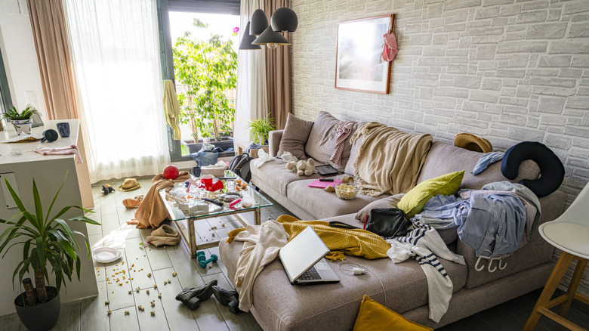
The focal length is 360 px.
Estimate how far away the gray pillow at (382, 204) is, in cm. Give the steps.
Opposite edges: (354, 216), (403, 196)
True span ≈ 36.7 cm
Span in the image = sqrt((403 - 354)^2 + (216 - 196)^2) = 53 px
Distance = focal length * true span / span in the image = 360 * 36.7 / 53 = 249.3 cm
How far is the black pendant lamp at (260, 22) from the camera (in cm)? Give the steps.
Opposite edges: (258, 8), (258, 35)
True span ≈ 23.6 cm
Span in the image = 35 - 8 = 27 px
Distance = focal length * true span / span in the image = 360 * 23.6 / 27 = 314.7 cm
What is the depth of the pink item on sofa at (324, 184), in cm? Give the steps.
Opposite edges: (311, 182), (341, 182)
True span ≈ 27.6 cm
Span in the image = 341 - 311 = 30 px
Distance = focal length * true span / span in the image = 360 * 27.6 / 30 = 331.2 cm
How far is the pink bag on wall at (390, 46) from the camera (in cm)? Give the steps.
Opposite edges: (392, 31), (388, 62)
True span ≈ 29.2 cm
Span in the image = sqrt((392 - 388)^2 + (62 - 31)^2) = 31 px
Distance = focal length * true span / span in the image = 360 * 29.2 / 31 = 339.1 cm
